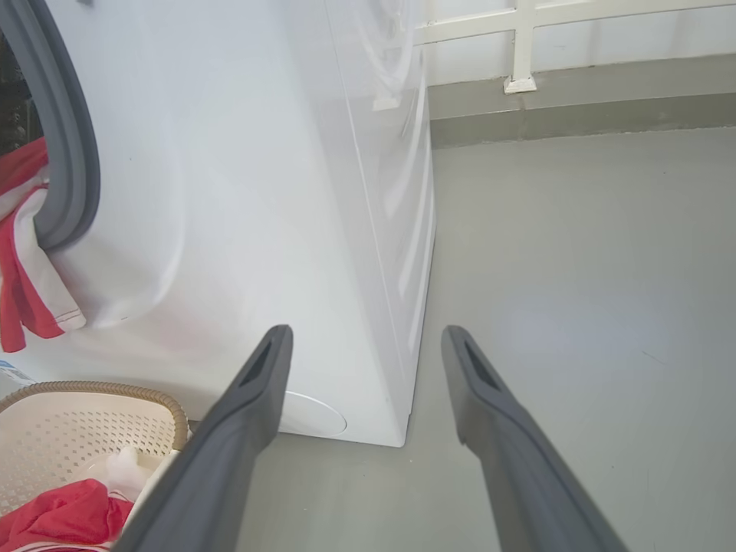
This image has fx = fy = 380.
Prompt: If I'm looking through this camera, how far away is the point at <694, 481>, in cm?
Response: The point at <694, 481> sits about 34.4 centimetres away.

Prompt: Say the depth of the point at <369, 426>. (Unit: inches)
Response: I'd say 13.7 inches.

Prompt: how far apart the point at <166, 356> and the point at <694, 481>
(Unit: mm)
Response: Just about 497 millimetres.

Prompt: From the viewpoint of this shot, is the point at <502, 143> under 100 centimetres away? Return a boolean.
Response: true

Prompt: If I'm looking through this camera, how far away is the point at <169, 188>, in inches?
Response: I'd estimate 8.0 inches.

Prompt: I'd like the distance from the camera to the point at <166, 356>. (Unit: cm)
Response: Its depth is about 32.5 centimetres.

